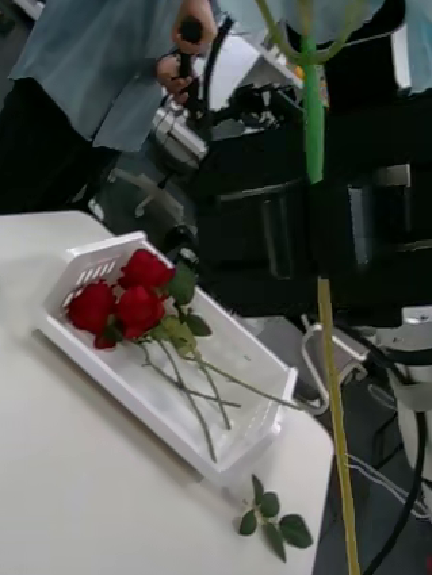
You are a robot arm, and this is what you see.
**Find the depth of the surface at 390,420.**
379.0 centimeters

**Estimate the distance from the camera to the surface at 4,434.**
54.9 centimeters

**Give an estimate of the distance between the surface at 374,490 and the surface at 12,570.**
272.0 centimeters

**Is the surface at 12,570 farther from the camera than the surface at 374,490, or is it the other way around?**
The surface at 374,490

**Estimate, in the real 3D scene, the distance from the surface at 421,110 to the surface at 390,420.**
395.1 centimeters

